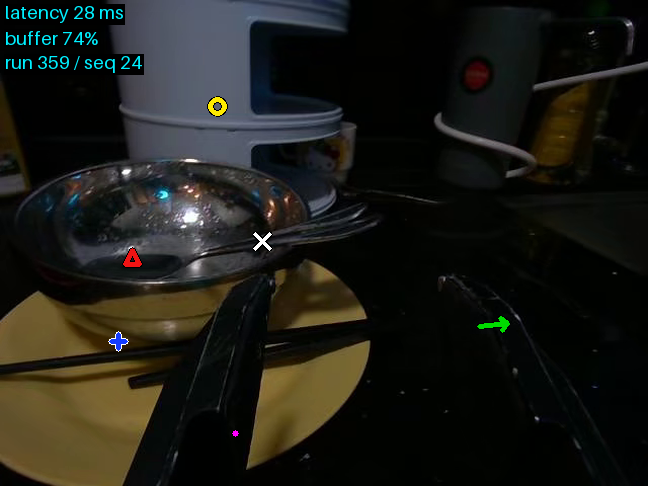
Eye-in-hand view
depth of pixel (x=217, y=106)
35.4cm.
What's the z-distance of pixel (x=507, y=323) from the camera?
8.2cm.
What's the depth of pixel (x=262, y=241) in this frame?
23.4cm.
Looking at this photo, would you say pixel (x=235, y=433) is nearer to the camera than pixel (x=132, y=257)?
Yes.
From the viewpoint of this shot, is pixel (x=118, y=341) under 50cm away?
Yes.
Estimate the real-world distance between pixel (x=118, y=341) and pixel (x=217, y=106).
21.3cm.
